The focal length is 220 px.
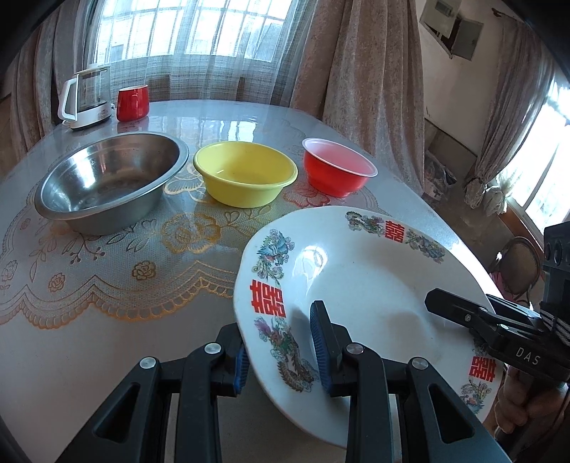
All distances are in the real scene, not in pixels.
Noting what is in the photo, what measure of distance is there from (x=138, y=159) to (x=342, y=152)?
0.30 m

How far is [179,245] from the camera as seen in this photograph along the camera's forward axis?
176 millimetres

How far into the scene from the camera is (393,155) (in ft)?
3.51

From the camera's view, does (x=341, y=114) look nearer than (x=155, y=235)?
No

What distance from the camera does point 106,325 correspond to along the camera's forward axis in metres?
0.11

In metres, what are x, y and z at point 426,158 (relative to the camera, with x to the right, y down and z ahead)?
(1.318, -0.835, 1.577)

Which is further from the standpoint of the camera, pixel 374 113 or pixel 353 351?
pixel 374 113

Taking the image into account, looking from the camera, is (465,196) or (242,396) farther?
(465,196)

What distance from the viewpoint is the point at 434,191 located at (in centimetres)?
162.5

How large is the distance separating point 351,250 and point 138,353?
0.595 ft

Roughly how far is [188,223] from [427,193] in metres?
2.07

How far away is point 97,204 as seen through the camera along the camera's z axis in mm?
178

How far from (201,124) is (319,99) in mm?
718

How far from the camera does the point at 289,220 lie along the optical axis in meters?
0.16

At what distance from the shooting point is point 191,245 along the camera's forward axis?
18.0 cm

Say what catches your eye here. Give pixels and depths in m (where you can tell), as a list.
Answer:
- red mug (132, 102): 0.331 m
- table (89, 338)
- white plate (359, 281): 0.170 m
- glass kettle (87, 96)
- steel bowl (107, 182): 0.194 m
- red bowl (338, 171): 0.252 m

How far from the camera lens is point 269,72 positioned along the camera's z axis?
2.643 ft

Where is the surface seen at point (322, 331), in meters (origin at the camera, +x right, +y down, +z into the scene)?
(0.017, 0.036, 0.091)
